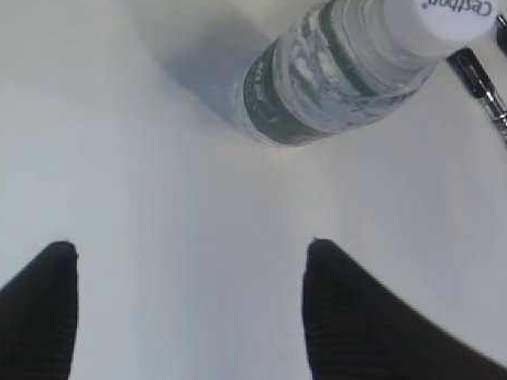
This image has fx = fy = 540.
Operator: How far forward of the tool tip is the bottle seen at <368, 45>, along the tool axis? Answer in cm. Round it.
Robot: Still 9 cm.
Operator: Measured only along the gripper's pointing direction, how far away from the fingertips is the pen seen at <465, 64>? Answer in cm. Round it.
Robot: 25 cm forward.
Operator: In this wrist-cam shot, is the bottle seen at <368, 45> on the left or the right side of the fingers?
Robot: Should be right.
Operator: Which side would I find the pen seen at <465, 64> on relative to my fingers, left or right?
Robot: Right, no doubt.
